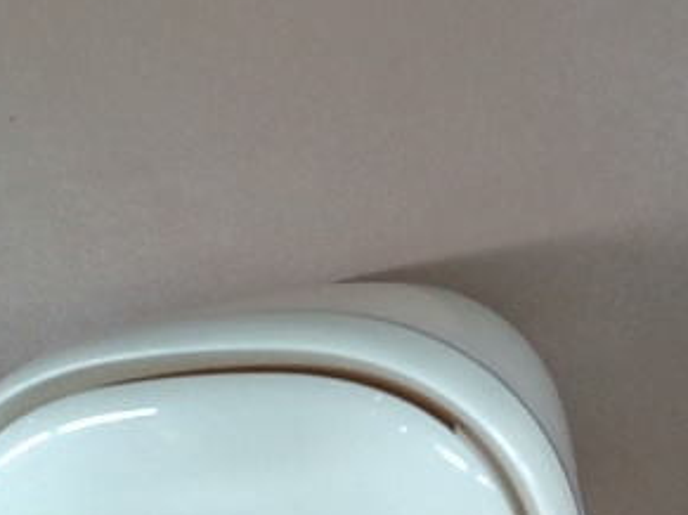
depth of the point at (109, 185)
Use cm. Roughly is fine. Its depth is about 31 centimetres.
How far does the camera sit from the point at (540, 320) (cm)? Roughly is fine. 28 centimetres.
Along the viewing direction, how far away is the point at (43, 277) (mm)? About 323 millimetres from the camera.
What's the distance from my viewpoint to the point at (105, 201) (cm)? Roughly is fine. Somewhere near 32 centimetres.
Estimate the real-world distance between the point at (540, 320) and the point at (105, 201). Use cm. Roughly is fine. About 15 centimetres.
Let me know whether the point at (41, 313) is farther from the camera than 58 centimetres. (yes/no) No.
